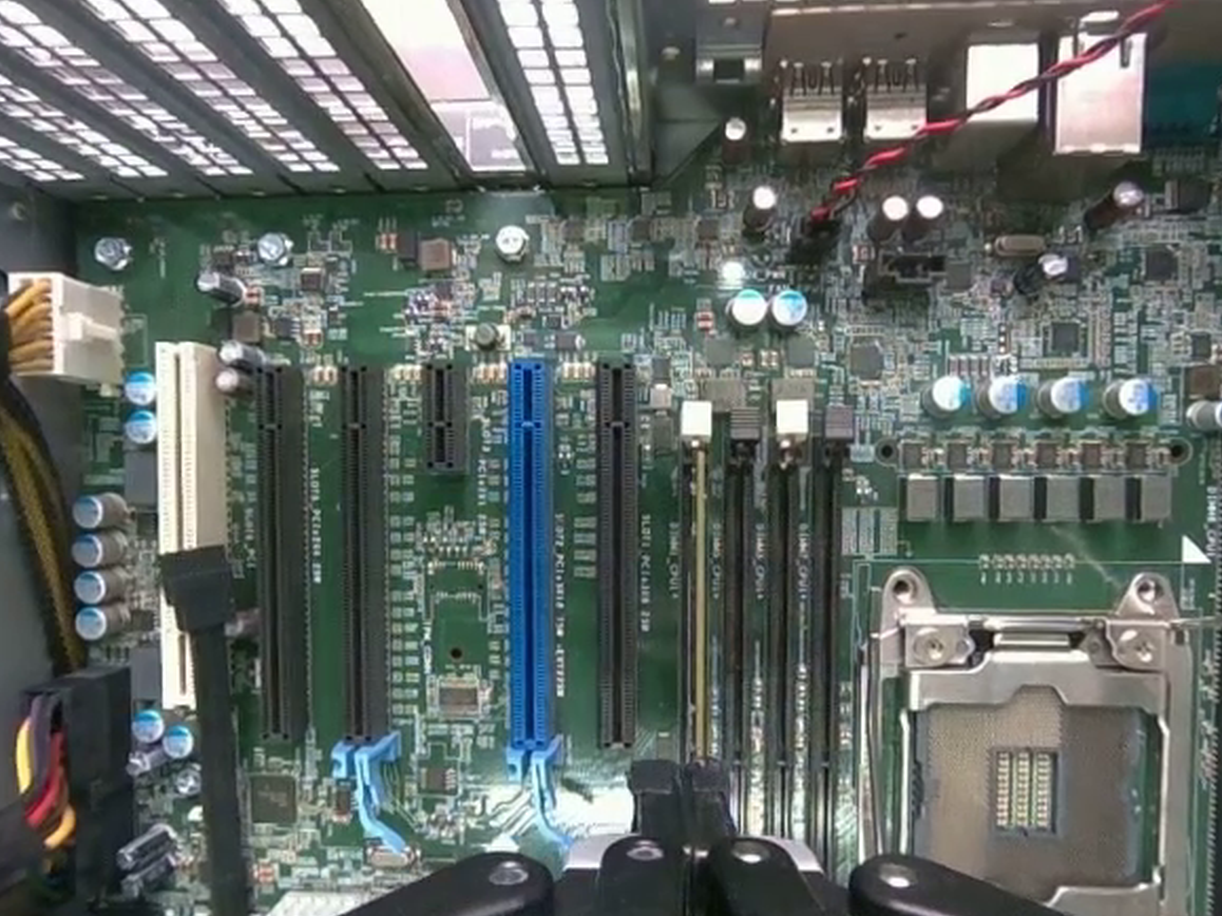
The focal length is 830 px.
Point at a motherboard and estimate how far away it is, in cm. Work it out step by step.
Location: (594, 482)
Opposite edges: (129, 581), (1217, 552)
Apparent size = √((1217 − 129)² + (581 − 552)²) = 1088 px
Real size ≈ 26.3 cm
Depth = focal length × real size / apparent size = 830 × 26.3 / 1088 = 20.1 cm
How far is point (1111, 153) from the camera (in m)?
0.16
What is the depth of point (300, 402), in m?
0.20
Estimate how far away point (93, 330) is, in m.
0.19
